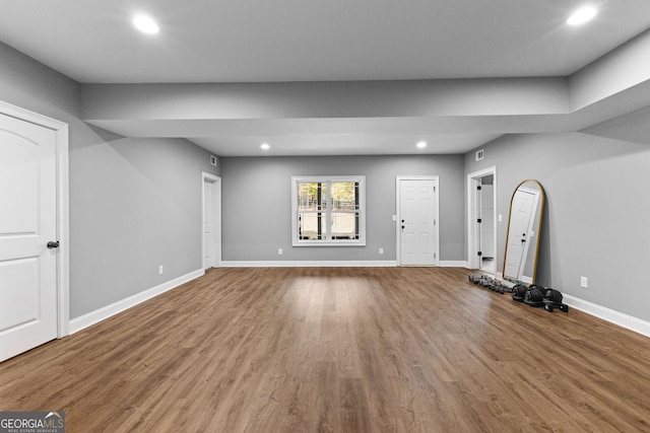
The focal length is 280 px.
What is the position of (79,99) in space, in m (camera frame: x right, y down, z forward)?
(-2.67, -1.27, 3.03)

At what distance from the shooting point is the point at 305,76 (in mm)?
2965

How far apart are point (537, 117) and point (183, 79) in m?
3.91

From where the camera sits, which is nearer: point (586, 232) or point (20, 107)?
point (20, 107)

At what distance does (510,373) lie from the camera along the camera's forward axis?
6.81ft

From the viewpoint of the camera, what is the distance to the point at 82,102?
303cm

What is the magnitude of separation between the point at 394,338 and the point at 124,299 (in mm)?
3355

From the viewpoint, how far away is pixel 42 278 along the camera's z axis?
2588 mm

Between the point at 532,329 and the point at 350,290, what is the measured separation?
91.9 inches

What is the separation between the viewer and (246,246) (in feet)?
21.5

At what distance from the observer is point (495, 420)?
1.61m

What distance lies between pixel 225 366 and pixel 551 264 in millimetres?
4291

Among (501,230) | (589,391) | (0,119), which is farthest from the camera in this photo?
(501,230)

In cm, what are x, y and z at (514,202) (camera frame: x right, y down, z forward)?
(311, -23, 457)

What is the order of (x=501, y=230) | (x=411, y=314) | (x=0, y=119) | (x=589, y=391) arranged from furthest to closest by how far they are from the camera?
1. (x=501, y=230)
2. (x=411, y=314)
3. (x=0, y=119)
4. (x=589, y=391)

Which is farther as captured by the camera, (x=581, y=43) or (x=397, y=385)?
(x=581, y=43)

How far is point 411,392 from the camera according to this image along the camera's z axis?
73.4 inches

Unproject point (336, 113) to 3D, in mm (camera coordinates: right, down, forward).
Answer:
(129, -1145, 3076)

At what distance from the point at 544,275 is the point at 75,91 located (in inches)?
247

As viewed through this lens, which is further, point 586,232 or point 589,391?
point 586,232

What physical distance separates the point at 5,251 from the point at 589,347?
5.10m

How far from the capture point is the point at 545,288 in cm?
377

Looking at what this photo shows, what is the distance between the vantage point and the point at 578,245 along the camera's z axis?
348 centimetres
